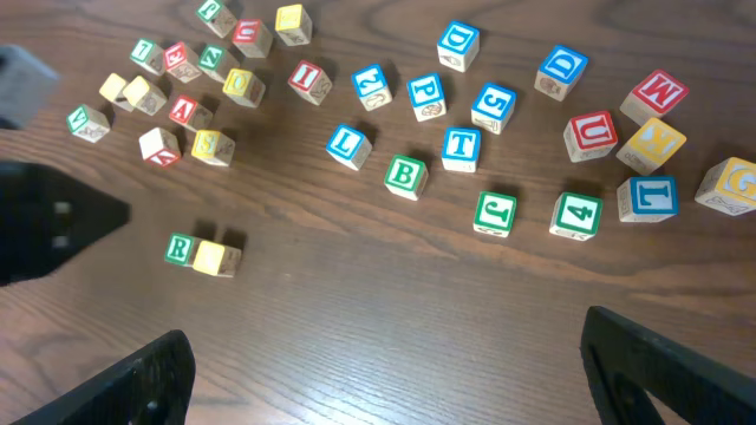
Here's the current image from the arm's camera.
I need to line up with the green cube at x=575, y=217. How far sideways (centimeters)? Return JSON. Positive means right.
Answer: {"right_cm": 15.8}
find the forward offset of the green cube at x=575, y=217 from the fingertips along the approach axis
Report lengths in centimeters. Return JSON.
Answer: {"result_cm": 20.1}
